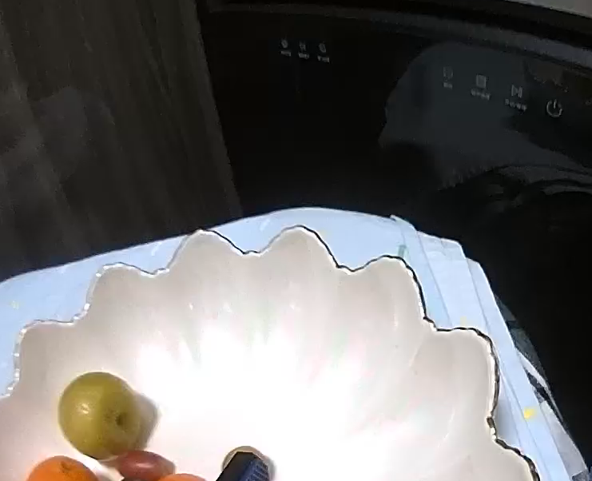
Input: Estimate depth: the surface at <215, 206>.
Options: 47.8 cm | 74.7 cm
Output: 74.7 cm
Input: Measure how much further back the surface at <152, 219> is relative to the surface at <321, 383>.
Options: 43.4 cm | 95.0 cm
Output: 43.4 cm
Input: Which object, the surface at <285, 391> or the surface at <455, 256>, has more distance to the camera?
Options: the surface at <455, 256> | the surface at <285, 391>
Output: the surface at <455, 256>
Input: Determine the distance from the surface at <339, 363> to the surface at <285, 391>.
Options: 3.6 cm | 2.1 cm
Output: 3.6 cm
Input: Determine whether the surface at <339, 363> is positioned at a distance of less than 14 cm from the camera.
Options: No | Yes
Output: No
